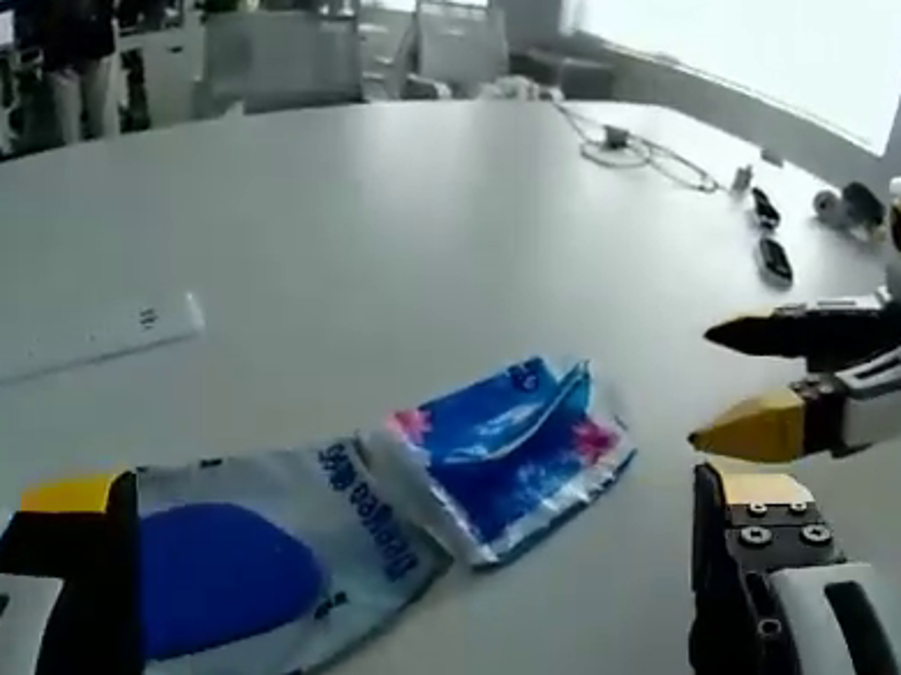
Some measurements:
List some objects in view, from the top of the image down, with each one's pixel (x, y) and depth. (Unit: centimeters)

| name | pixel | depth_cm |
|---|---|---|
| mesh office chair | [264, 61] | 171.7 |
| black cable | [638, 151] | 88.5 |
| blue white plastic package | [490, 465] | 23.4 |

